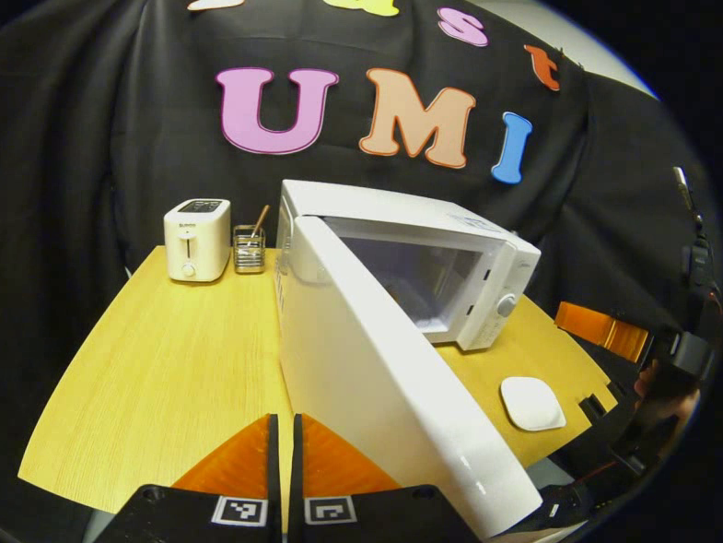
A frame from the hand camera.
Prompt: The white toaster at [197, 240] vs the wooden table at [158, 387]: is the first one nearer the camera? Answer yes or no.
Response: No.

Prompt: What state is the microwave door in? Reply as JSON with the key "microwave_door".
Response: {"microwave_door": "open"}

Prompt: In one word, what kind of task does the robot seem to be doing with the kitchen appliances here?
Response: Microwaving

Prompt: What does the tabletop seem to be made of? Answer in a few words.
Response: Light wood or wood-effect board

